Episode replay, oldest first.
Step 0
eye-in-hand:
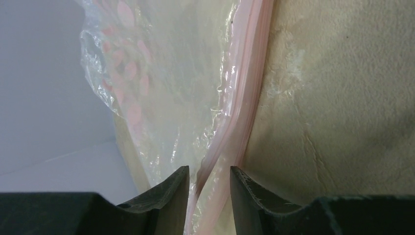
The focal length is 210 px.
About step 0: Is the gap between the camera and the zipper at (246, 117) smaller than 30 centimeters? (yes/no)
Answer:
Yes
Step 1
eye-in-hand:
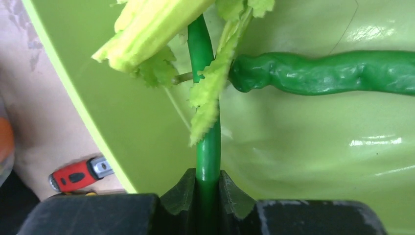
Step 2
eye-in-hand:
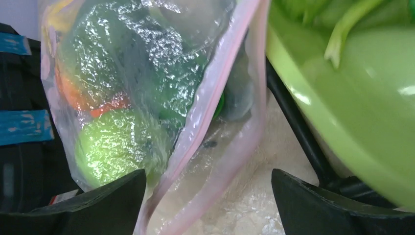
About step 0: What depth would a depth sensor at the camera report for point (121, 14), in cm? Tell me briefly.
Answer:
Around 26.4 centimeters.
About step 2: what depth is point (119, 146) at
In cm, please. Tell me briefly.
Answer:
Maybe 17.9 centimeters.
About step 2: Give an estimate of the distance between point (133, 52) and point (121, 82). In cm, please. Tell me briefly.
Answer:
Estimated: 2.7 centimeters.
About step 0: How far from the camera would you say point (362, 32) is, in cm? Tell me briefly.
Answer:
7.1 centimeters from the camera.
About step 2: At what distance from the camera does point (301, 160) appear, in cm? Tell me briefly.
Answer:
16.6 centimeters.
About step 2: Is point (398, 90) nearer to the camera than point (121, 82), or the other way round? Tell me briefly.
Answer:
Point (398, 90) is in front.
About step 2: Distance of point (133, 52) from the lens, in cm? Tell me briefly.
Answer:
Approximately 17.4 centimeters.
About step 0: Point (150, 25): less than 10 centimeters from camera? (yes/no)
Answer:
No
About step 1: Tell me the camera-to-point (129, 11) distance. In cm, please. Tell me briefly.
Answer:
Roughly 9.7 centimeters.
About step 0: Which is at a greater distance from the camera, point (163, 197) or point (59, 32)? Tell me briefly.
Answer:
Point (59, 32) lies farther out.
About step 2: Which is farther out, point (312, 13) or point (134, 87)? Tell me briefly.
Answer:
Point (134, 87) is farther.
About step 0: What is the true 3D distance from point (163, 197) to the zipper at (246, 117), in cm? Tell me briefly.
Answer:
It's about 6.7 centimeters.
